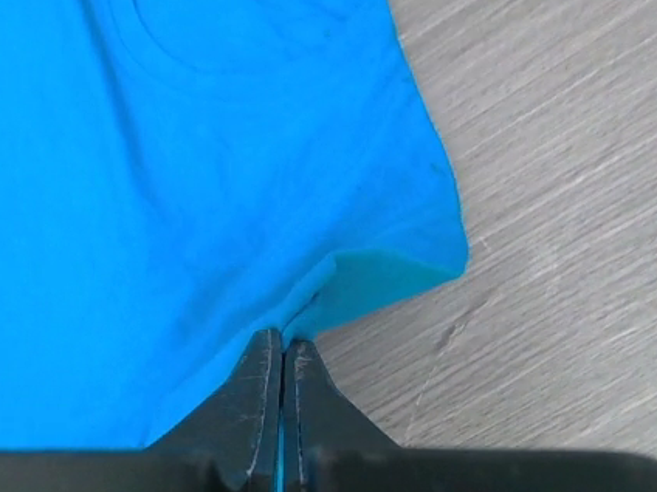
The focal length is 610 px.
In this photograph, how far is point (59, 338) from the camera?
0.33 metres

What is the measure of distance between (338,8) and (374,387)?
0.634 ft

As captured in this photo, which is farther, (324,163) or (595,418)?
(324,163)

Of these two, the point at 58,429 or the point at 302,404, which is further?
the point at 58,429

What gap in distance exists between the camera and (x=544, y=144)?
291 mm

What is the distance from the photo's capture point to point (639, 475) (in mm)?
34

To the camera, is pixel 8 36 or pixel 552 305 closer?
pixel 552 305

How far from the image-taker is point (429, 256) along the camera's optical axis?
0.949 ft

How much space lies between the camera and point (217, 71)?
13.03 inches

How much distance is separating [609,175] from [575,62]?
0.06 m

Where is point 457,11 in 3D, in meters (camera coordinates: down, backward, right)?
(-0.116, -0.310, 0.064)

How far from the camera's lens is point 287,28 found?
1.070 ft

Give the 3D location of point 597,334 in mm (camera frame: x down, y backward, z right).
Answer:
(40, -273, 119)

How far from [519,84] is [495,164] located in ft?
0.13

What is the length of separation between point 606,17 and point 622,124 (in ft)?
0.17

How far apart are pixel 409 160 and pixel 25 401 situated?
0.25 metres

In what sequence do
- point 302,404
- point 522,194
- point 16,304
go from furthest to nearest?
point 16,304, point 522,194, point 302,404

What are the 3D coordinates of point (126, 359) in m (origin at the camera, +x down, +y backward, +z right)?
(0.061, -0.316, -0.108)

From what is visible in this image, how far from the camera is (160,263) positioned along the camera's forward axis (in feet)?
1.05

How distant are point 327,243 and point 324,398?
203mm

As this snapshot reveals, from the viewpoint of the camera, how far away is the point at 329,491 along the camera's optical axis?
35 mm

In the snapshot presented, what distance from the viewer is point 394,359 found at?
11.37 inches

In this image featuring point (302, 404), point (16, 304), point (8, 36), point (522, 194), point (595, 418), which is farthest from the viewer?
point (8, 36)
